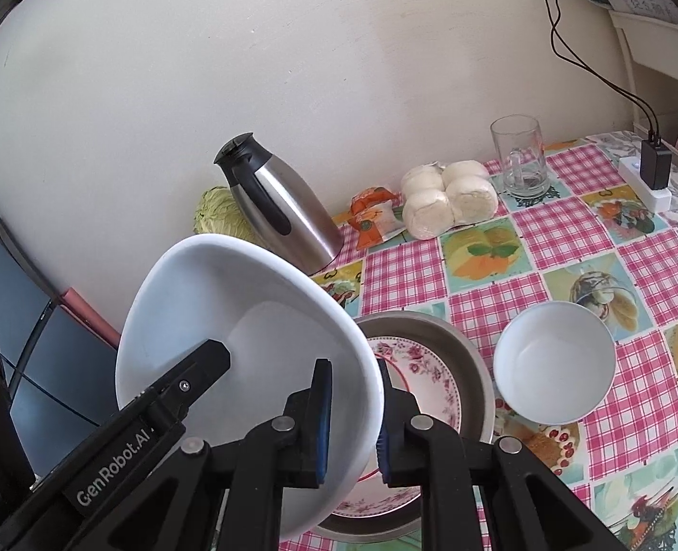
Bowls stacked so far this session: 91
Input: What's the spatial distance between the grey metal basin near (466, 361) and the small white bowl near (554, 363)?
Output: about 9.0 centimetres
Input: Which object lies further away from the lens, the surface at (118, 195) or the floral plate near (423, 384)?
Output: the surface at (118, 195)
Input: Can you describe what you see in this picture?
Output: My gripper is holding a white bowl over a table with a colourful checked and food-print cloth, where there are a metal basin with a floral plate, another white bowl, a steel jug, a glass mug and some packaged food.
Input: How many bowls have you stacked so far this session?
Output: 91 bowls
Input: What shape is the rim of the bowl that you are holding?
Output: It looks like a triangle with rounded corners.
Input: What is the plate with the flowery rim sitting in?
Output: A grey metal basin
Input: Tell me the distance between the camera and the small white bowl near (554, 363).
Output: about 20.5 centimetres
